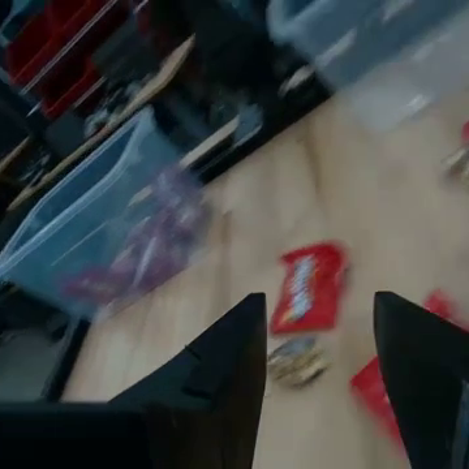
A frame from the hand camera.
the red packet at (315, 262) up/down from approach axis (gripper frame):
Down 0.08 m
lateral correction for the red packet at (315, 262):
Right
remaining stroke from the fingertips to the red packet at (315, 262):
0.23 m
